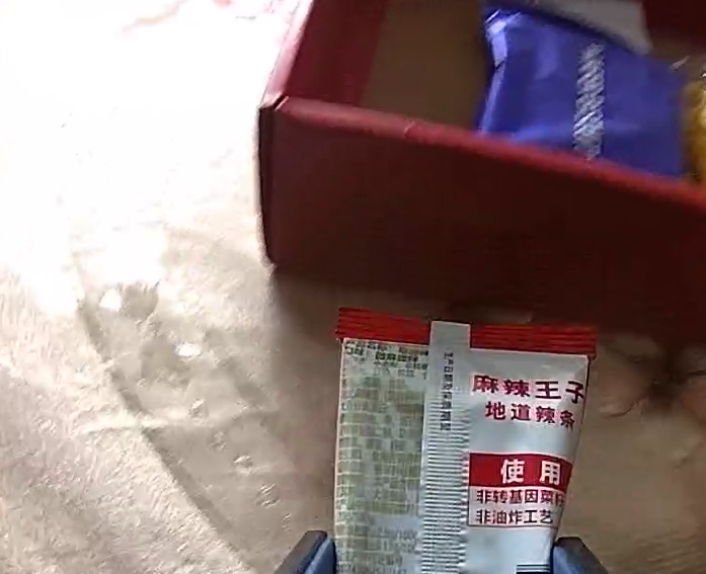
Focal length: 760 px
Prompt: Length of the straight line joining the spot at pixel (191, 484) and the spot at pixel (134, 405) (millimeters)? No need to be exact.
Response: 29 mm.

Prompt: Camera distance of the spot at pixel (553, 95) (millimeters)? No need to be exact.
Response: 229 mm.

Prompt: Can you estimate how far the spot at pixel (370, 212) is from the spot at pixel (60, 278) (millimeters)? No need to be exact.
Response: 101 mm.

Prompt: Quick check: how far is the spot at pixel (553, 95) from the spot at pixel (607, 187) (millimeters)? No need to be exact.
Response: 64 mm.

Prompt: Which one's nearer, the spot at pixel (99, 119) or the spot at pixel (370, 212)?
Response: The spot at pixel (370, 212).

